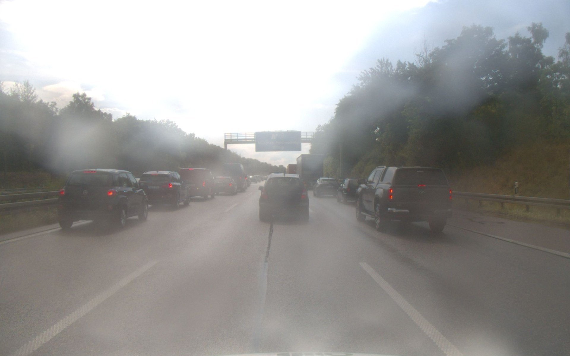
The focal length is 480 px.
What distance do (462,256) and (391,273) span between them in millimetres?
2538

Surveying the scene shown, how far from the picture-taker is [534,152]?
3217 cm

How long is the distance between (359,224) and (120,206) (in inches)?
290

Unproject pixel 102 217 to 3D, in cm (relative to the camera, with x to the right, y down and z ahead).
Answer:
(-508, 110, 1300)

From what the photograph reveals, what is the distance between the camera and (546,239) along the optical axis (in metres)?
11.9

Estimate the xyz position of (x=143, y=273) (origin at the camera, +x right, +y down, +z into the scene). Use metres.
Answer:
(-2.28, 1.46, 7.49)

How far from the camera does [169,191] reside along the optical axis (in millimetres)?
21085

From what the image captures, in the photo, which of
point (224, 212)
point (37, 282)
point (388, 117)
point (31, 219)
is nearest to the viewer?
point (37, 282)

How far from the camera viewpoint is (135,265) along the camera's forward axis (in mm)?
8102

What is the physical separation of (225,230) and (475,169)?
1062 inches

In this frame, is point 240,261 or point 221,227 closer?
point 240,261

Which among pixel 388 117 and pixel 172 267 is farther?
pixel 388 117

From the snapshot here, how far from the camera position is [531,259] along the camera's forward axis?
8.95 metres

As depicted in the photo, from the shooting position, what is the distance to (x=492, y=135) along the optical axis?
3444cm

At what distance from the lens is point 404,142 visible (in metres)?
55.3

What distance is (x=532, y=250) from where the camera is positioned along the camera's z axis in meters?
9.99

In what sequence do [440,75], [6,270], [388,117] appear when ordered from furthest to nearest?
[388,117]
[440,75]
[6,270]

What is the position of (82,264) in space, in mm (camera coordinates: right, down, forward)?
(-3472, 1433, 8032)

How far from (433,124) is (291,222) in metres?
27.2

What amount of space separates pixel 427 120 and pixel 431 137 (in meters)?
1.74

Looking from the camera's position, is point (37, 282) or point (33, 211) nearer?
point (37, 282)

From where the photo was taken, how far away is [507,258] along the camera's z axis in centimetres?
912

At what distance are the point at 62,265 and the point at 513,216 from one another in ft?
55.8
